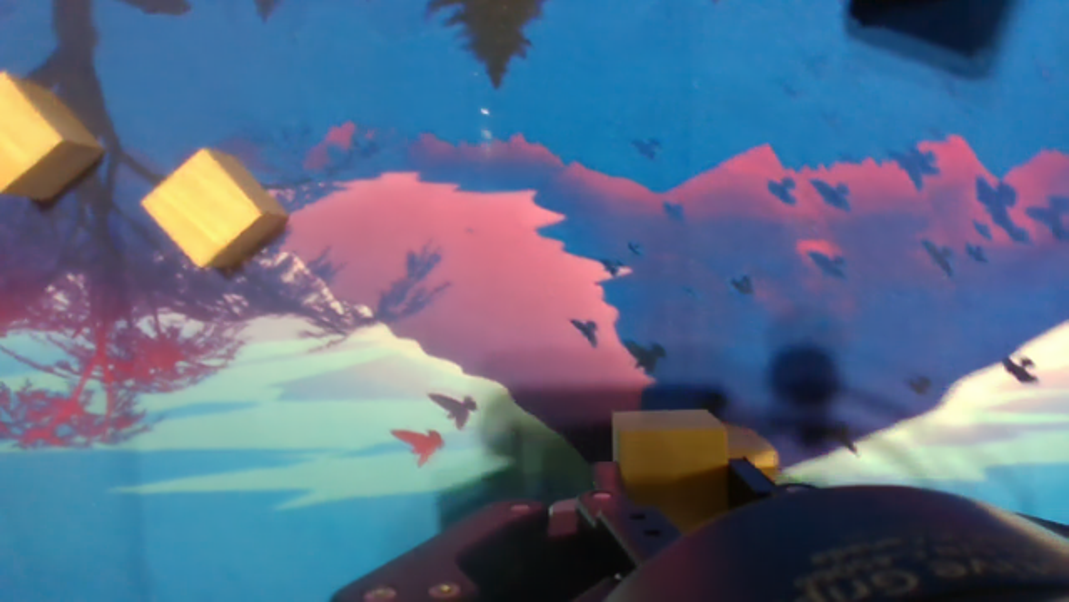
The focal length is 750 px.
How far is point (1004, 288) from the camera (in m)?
0.304
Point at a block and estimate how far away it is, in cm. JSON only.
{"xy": [50, 149], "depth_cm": 25.9}
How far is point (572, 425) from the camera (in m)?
0.302
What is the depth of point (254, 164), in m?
0.290
